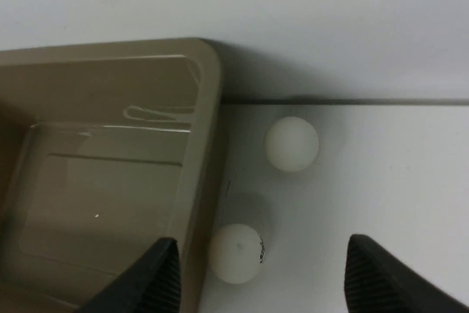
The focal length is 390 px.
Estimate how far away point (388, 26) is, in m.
0.221
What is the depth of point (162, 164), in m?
0.349
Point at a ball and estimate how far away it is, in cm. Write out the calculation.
Position in the image: (290, 138)
Edges: (291, 116), (291, 171)
Size in the image = 171 - 116 = 55 px
Real size ≈ 3.8 cm
Distance from the camera = focal length * real size / size in the image = 390 * 3.8 / 55 = 26.9 cm
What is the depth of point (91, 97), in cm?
33.9
